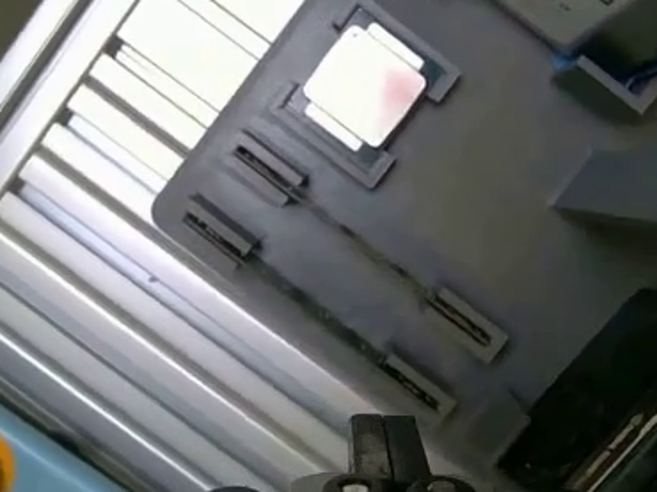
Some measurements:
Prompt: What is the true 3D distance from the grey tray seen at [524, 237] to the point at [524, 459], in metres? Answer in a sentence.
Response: A straight line from the grey tray seen at [524, 237] to the point at [524, 459] would be 0.096 m long.

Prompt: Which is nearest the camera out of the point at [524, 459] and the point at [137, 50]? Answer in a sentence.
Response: The point at [524, 459] and the point at [137, 50] differ in depth, and the closer of them is the point at [524, 459].

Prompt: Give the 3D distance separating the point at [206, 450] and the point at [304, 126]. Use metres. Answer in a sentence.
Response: The direct distance between the point at [206, 450] and the point at [304, 126] works out to 0.162 m.

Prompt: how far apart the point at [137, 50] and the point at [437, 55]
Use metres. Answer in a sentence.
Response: The estimated distance from the point at [437, 55] to the point at [137, 50] is 0.138 m.

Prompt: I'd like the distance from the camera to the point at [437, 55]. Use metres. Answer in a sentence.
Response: From the lens, the point at [437, 55] is about 0.299 m away.

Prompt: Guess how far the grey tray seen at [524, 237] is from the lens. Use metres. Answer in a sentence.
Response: The grey tray seen at [524, 237] lies at roughly 0.315 m from the camera.

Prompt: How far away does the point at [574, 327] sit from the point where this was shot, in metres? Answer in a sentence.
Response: From the lens, the point at [574, 327] is about 0.316 m away.

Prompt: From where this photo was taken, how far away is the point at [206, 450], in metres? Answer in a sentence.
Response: The camera sees the point at [206, 450] at a depth of 0.339 m.

